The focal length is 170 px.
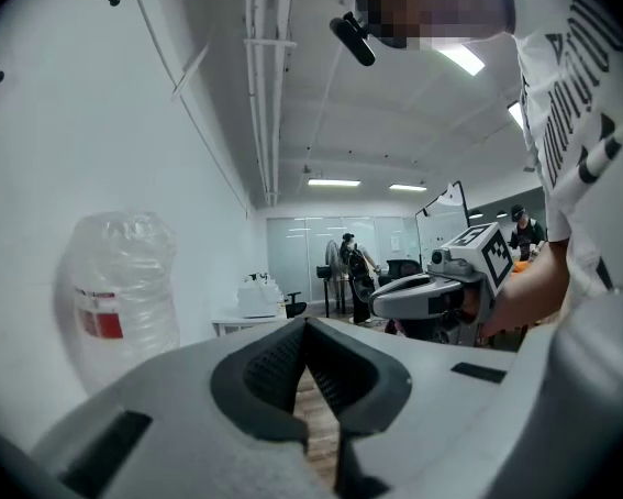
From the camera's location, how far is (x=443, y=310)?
0.472ft

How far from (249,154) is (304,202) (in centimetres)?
182.0

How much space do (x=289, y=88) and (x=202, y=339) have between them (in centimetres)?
299.3

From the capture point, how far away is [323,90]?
1.782 metres

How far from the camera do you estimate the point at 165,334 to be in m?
0.309

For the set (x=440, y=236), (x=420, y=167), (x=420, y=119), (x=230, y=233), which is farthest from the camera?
(x=420, y=167)

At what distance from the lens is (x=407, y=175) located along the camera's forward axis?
4.127m

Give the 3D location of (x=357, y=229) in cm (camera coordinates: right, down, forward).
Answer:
(124.6, -54.0, 436.8)

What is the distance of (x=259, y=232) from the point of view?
386.4 cm

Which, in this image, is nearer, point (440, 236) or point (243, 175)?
point (440, 236)

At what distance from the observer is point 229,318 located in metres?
1.230

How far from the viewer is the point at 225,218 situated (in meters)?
1.665

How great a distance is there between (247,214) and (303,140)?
1.852 metres

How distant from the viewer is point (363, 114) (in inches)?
89.05

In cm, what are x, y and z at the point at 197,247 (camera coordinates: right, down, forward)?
(-78.3, -0.2, 99.9)

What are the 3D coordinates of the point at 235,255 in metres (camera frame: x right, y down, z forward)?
(-0.974, 0.086, 2.017)

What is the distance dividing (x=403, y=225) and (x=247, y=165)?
14.908 ft

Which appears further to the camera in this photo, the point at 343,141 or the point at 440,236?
the point at 343,141

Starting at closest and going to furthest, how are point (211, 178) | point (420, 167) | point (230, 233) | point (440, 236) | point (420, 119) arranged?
point (211, 178)
point (440, 236)
point (230, 233)
point (420, 119)
point (420, 167)

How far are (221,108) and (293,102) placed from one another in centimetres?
122.8

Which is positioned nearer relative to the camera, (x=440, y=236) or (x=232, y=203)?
(x=440, y=236)

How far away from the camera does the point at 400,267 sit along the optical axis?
1.227m

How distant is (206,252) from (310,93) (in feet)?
8.258
